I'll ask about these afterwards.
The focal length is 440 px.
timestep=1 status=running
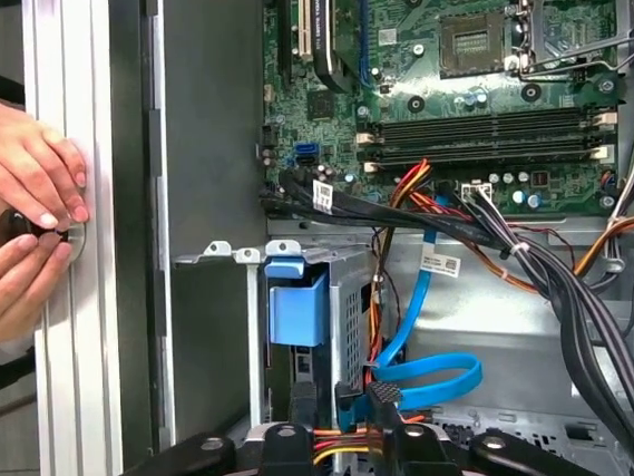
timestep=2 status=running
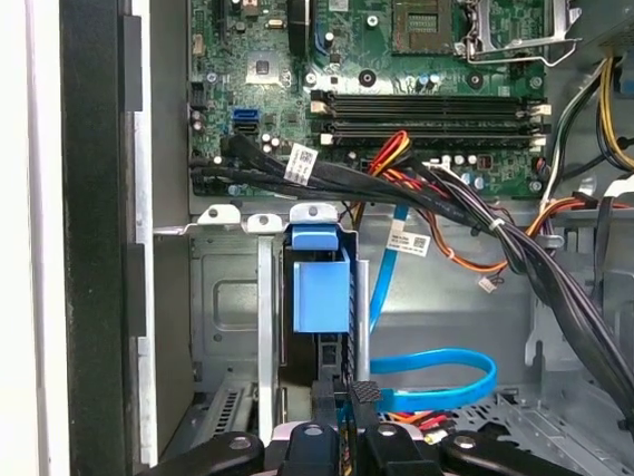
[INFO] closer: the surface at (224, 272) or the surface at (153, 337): the surface at (153, 337)
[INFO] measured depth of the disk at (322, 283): 16.3 centimeters
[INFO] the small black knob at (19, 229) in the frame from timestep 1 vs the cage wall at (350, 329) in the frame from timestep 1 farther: the small black knob
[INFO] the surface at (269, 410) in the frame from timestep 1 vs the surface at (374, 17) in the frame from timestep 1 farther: the surface at (374, 17) in the frame from timestep 1
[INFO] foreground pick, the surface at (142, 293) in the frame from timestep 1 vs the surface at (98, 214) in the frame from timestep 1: the surface at (142, 293) in the frame from timestep 1
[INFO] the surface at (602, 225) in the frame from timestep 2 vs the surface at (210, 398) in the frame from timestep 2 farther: the surface at (210, 398) in the frame from timestep 2
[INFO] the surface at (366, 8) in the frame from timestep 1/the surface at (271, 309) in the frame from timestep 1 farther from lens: the surface at (366, 8) in the frame from timestep 1
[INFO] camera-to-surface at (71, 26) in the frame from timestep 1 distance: 43.9 centimeters
